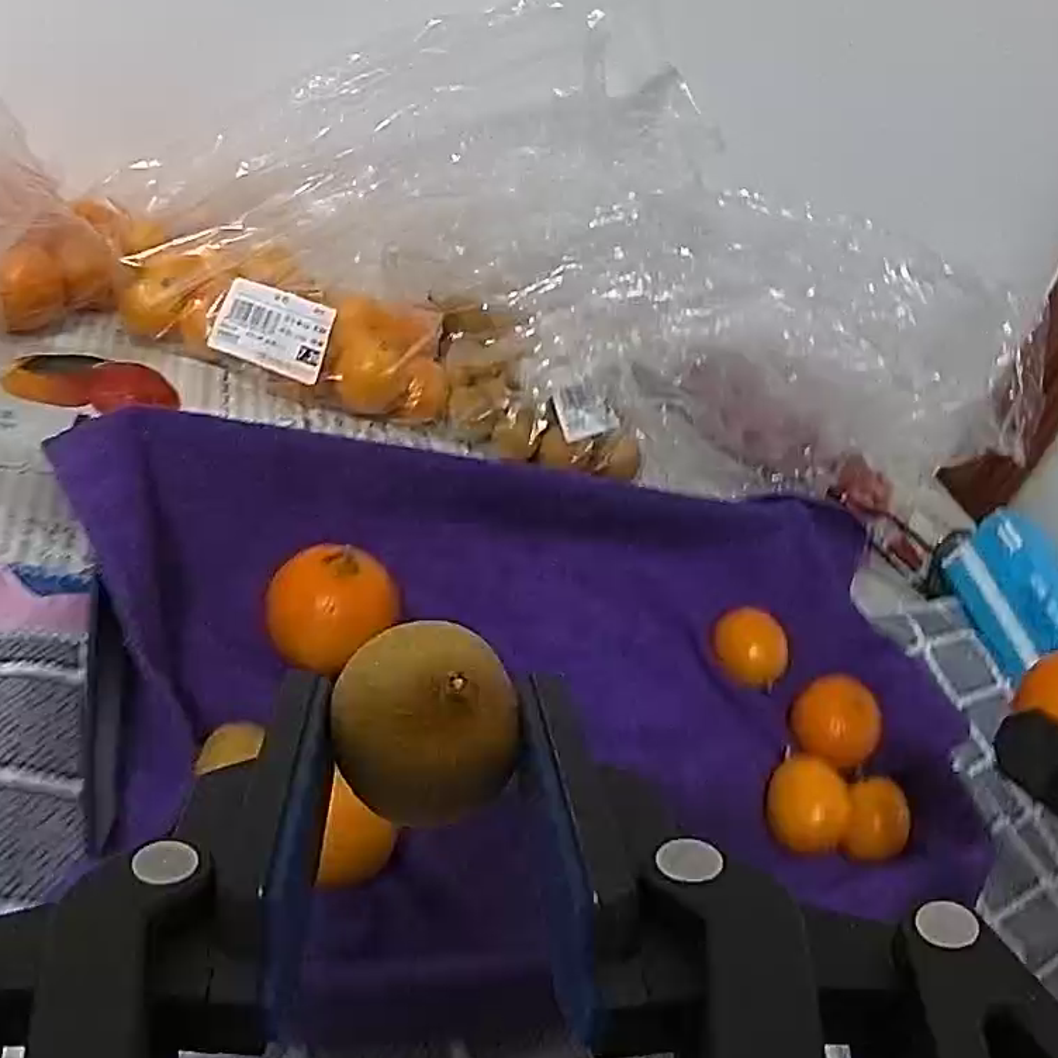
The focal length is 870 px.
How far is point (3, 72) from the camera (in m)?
0.379
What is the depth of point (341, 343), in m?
0.402
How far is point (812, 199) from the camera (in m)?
0.518
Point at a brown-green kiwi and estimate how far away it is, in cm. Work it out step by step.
Location: (426, 722)
Endpoints: (421, 620), (430, 828)
Span in the image = √((430 - 421)² + (828 - 620)²) = 208 px
True span ≈ 2.8 cm
Distance from the camera = focal length × true span / span in the image = 870 × 2.8 / 208 = 11.7 cm
